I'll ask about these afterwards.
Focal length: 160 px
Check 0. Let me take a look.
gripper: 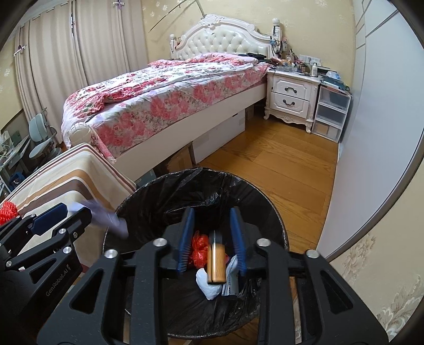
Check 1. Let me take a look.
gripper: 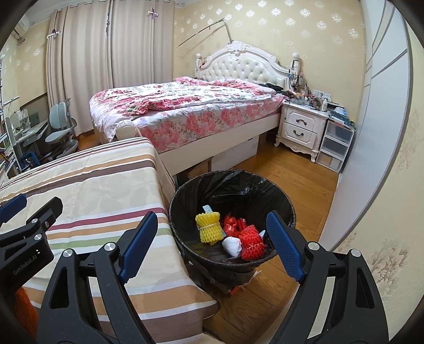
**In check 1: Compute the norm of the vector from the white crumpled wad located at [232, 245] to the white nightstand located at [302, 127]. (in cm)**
156.3

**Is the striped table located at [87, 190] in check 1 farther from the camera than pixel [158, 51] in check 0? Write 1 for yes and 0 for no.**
0

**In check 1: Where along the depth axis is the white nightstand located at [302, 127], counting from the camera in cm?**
146.8

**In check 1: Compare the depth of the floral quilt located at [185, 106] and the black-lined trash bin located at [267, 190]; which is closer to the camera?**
black-lined trash bin

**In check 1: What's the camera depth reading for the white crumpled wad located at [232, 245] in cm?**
33.9

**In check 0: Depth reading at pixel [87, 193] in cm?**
22.0

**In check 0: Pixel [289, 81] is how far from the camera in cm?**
120.3

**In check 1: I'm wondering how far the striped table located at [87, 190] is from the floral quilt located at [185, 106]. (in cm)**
71.5

